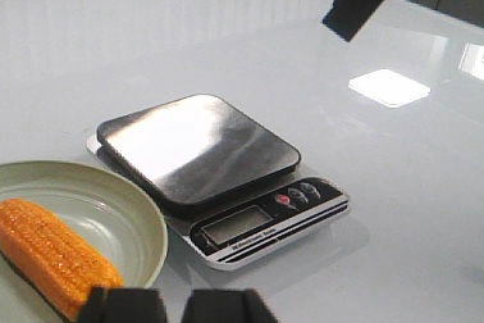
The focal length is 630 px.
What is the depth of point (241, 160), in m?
0.519
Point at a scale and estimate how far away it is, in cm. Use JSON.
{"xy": [229, 189], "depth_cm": 48.7}
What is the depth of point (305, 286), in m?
0.457
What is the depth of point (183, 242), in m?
0.463
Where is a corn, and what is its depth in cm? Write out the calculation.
Pixel: (48, 253)
Opposite edges: (24, 277), (71, 231)
Span in pixels = √((71 - 24)² + (277 - 231)²) = 66 px
Actual span ≈ 4.2 cm
Distance from the camera = focal length × actual span / span in pixels = 630 × 4.2 / 66 = 40.1 cm
